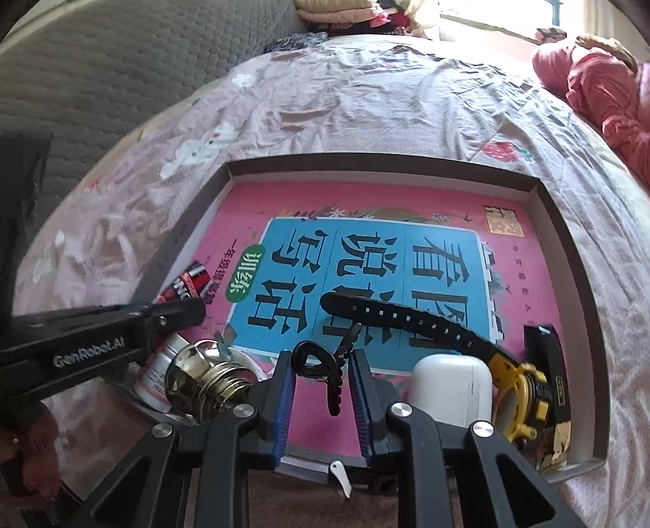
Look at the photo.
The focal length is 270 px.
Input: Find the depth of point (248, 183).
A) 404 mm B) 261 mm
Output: B
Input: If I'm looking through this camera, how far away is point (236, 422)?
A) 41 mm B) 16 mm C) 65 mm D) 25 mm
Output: C
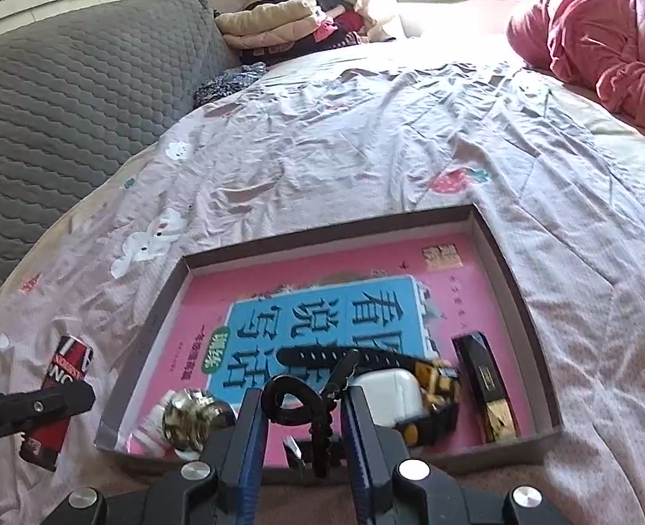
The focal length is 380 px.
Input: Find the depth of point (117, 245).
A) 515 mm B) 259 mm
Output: A
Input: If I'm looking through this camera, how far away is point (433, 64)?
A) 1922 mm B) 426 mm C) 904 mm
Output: C
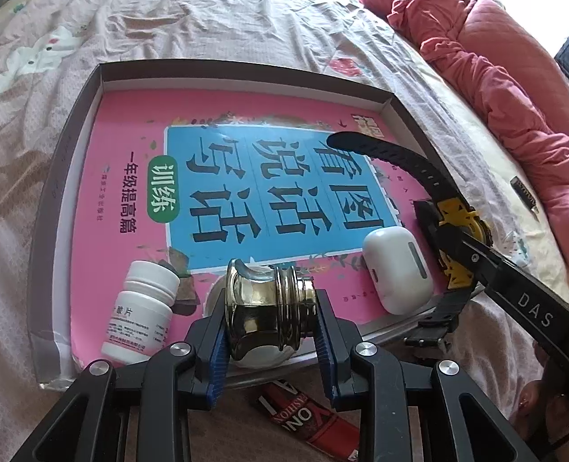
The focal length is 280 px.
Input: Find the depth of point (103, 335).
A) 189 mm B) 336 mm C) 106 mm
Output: C
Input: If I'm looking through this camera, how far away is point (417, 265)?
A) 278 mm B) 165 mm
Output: B
